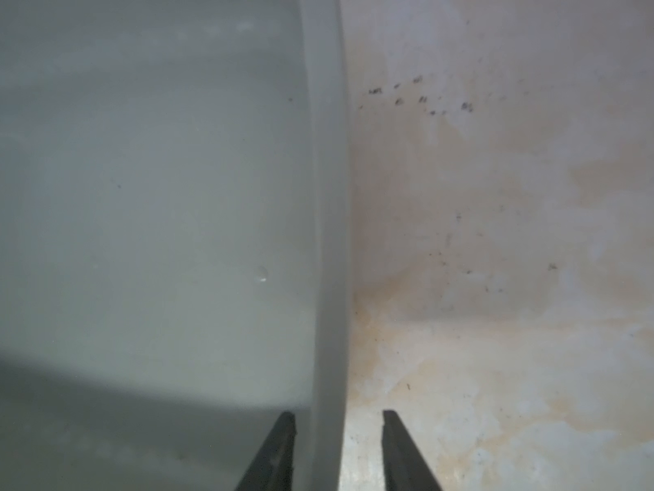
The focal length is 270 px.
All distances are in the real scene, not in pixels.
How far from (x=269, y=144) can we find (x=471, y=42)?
0.095m

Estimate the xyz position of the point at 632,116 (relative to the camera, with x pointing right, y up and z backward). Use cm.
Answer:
(11.0, 4.3, -9.6)

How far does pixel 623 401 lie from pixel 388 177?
0.408 ft

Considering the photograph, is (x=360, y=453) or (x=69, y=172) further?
(x=69, y=172)

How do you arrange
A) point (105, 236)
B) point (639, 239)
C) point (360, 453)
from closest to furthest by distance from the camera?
point (639, 239) → point (360, 453) → point (105, 236)

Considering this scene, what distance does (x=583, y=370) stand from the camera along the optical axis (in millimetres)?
102

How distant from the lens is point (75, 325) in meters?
0.172

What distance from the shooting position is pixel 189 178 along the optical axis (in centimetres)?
14.4

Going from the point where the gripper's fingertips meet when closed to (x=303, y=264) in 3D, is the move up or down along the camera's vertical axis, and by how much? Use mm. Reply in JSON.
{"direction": "up", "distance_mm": 46}

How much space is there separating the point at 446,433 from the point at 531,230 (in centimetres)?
9.2

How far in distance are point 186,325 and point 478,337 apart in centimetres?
14.7

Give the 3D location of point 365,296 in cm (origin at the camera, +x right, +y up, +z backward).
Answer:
(1.9, -2.3, -13.0)

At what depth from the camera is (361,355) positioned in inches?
5.21

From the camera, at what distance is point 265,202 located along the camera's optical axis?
0.450 feet

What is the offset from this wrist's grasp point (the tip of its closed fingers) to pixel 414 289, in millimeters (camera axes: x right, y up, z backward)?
(35, 37, -30)

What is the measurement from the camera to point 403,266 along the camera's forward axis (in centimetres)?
12.4

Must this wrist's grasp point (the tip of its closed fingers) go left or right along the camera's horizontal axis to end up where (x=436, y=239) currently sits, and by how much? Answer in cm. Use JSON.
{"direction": "right", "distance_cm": 4.3}

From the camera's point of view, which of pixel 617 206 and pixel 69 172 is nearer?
pixel 617 206

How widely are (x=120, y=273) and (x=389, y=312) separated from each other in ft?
0.491

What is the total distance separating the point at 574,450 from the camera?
0.104 m

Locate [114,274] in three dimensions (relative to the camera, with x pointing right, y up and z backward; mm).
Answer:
(-120, -16, -161)

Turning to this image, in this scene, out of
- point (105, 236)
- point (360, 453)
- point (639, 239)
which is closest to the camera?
point (639, 239)

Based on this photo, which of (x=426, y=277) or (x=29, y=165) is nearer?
(x=426, y=277)

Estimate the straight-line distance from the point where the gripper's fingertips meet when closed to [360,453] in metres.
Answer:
0.062

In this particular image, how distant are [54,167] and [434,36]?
206mm

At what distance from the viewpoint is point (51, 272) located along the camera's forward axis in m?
0.169

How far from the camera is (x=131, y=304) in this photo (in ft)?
0.521
